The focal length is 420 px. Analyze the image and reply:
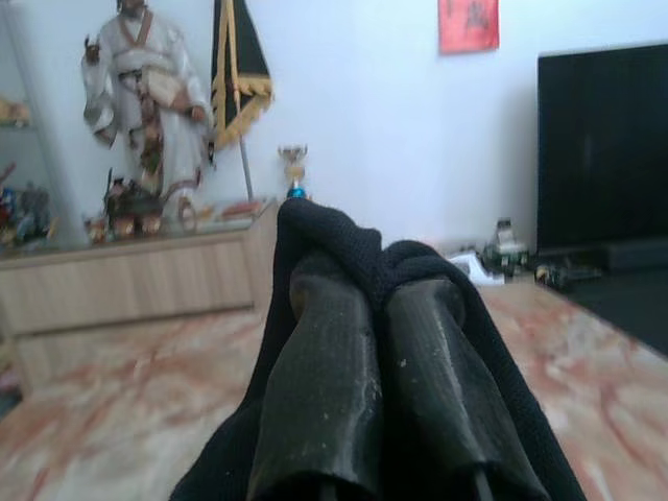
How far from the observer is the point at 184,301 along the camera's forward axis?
0.983 metres

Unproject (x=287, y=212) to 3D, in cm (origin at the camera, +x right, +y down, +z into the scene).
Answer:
(-1.2, -1.0, 10.8)

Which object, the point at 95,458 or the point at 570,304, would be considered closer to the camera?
the point at 95,458

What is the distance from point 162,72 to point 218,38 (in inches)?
8.36

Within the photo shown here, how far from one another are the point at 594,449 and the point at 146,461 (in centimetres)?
44.5

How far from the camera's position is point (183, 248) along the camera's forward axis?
37.37 inches

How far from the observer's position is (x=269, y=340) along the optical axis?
0.116 meters

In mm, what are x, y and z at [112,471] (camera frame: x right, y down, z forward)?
(-233, 230, 436)

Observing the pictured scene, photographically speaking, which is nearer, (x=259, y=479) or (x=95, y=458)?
(x=259, y=479)

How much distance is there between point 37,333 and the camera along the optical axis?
998mm

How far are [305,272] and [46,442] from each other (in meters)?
0.579

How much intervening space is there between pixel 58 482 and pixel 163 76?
1.236m

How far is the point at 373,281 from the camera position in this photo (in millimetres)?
87

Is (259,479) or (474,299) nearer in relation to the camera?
(259,479)

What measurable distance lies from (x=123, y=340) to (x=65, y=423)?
10.57 inches

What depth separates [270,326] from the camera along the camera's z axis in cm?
11.9

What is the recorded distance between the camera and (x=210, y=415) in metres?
0.508

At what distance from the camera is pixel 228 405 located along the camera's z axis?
20.68 inches

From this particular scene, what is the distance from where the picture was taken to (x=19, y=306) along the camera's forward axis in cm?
97.3

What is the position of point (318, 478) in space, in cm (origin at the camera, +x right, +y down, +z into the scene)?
(-0.2, 3.5, 6.5)

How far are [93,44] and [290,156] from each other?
0.732 meters

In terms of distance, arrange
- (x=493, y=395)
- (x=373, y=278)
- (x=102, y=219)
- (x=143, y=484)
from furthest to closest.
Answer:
1. (x=102, y=219)
2. (x=143, y=484)
3. (x=373, y=278)
4. (x=493, y=395)

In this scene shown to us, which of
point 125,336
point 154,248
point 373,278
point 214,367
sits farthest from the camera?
point 154,248
